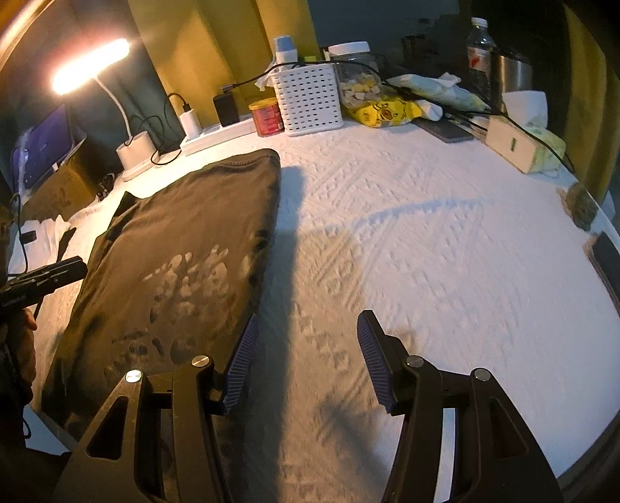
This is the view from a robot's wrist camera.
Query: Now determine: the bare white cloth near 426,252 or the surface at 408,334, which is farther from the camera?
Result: the bare white cloth near 426,252
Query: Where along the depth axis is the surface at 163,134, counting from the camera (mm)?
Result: around 435 millimetres
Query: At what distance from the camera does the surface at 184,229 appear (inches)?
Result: around 8.8 inches
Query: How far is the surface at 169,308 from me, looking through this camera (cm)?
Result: around 16.7 centimetres
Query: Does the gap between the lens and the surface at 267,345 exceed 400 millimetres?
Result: no
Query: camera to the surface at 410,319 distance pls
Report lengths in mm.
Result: around 138 millimetres
